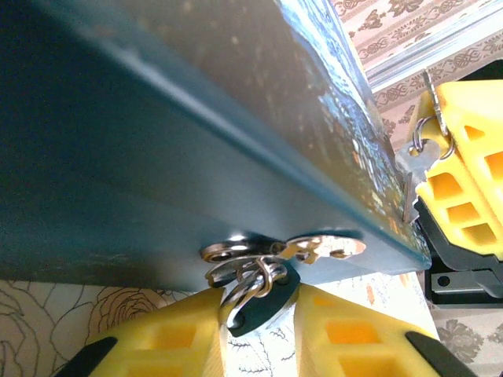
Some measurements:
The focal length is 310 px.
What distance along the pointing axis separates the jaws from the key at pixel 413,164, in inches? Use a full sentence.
Counting only the direction the gripper points, the key at pixel 413,164 is ahead of the jaw tips by 0.9 inches.
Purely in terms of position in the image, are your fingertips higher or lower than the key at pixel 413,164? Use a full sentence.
The fingertips are lower in the image.
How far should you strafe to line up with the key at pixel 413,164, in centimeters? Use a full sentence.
The lateral shift required before the jaws line up with the key at pixel 413,164 is 4.9 centimeters to the right.
